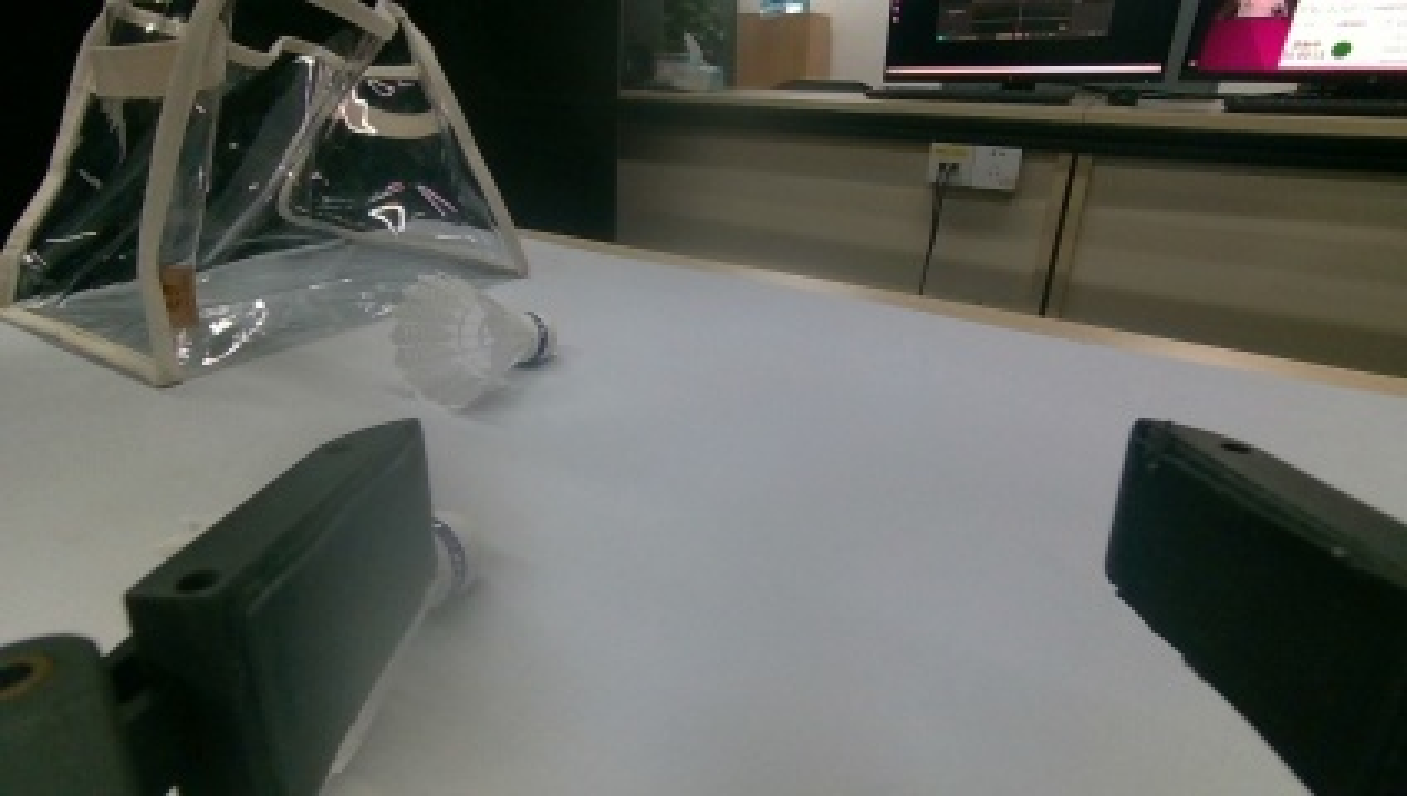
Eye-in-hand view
The white shuttlecock located at 466,339 — depth, in cm? Digits only.
Answer: 32.2
how wide the white shuttlecock located at 466,339 is, in cm? Digits only.
Answer: 6.1
